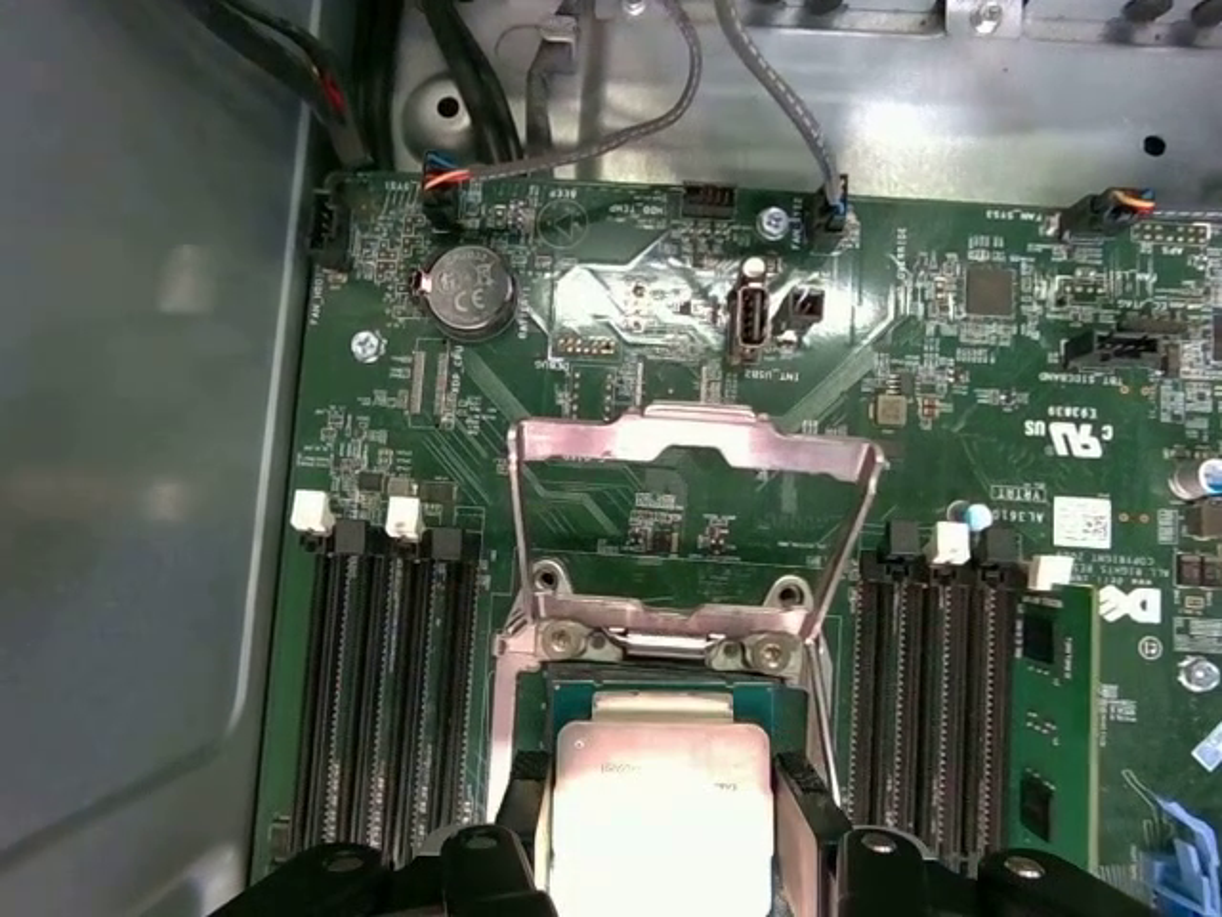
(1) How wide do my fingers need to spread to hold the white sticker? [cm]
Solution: 1.3
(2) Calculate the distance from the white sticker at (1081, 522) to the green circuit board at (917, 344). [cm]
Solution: 5.5
